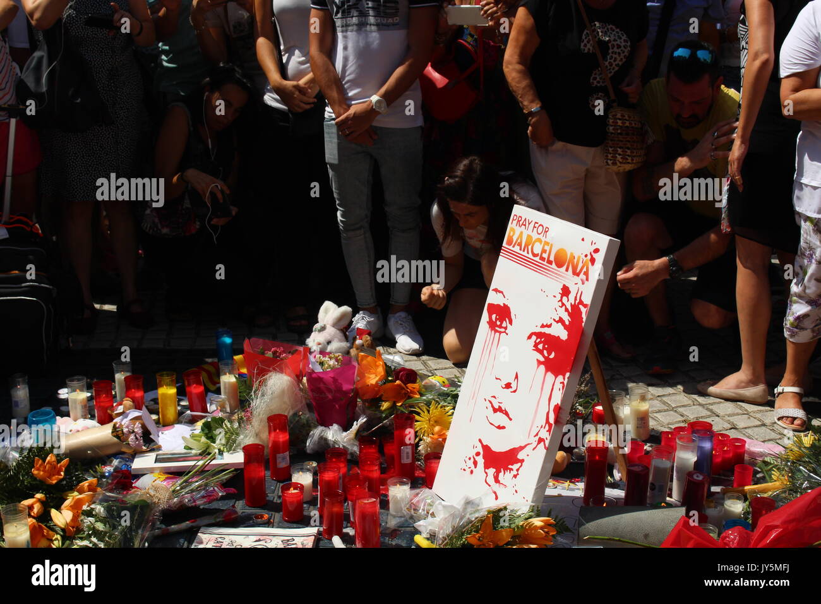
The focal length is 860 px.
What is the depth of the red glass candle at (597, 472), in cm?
328.5
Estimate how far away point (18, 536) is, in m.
2.855
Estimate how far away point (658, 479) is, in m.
3.346
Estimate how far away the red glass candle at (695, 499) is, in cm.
319.1
